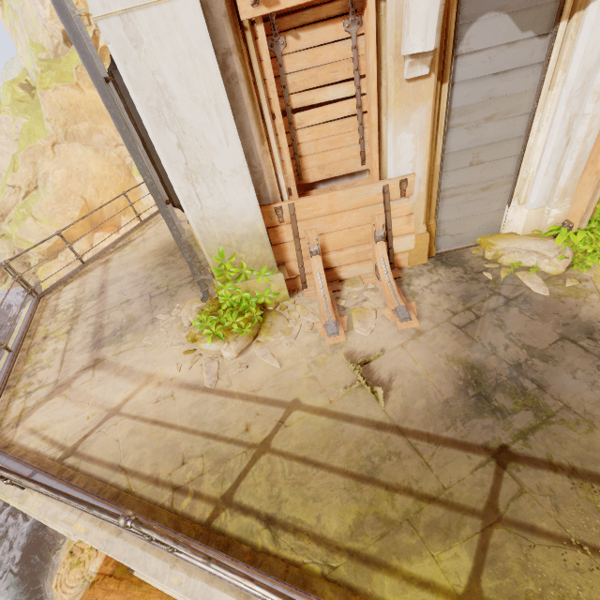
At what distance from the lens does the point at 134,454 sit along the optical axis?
3566mm

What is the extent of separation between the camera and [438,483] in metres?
2.77

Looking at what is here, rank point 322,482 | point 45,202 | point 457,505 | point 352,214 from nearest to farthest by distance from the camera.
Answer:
point 457,505 → point 322,482 → point 352,214 → point 45,202

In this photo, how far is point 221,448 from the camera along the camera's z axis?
3.41 meters

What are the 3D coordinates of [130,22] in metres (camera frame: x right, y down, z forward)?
(-1.61, -2.63, 2.85)

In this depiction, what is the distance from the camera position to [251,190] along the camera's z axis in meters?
3.95

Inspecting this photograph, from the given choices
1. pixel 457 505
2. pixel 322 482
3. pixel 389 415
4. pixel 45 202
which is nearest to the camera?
pixel 457 505

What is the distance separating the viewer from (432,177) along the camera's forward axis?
177 inches

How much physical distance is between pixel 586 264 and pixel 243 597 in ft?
19.3

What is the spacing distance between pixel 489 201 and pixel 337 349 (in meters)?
3.49

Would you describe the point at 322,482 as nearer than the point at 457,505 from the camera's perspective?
No

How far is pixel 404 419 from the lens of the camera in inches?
128

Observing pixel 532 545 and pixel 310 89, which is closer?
pixel 532 545

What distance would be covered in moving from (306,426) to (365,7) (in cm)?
461

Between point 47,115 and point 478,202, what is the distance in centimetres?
2759

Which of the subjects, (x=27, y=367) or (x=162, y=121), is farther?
(x=27, y=367)

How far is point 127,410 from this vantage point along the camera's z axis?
13.4 feet

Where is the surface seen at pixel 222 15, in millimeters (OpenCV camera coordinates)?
(-786, -2892, 3049)

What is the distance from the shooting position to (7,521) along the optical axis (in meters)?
12.1

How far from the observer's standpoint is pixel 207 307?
524 cm

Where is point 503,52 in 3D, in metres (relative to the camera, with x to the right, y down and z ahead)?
(2.47, -3.00, 3.63)

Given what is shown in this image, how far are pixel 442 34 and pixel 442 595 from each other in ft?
17.6

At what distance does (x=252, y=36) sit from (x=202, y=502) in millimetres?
4963
